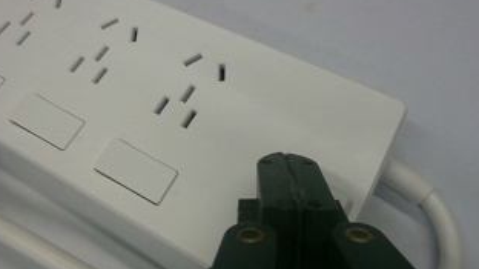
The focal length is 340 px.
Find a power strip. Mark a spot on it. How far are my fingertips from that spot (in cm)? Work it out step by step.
Where the fingertips would meet: at (280, 182), depth: about 11.2 cm
Power strip: at (120, 102), depth: about 13.1 cm
Forward = object depth - fingertip depth = 13.1 - 11.2 = 1.9 cm
Right of the fingertips: about -6.1 cm
Down from the fingertips: about -3.0 cm
Total distance = sqrt(forward^2 + right^2 + down^2) = sqrt(1.9^2 + (-6.1)^2 + (-3.0)^2) = 7.1 cm
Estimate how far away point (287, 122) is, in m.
0.12
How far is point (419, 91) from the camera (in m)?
0.15
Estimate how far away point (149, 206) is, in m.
0.12
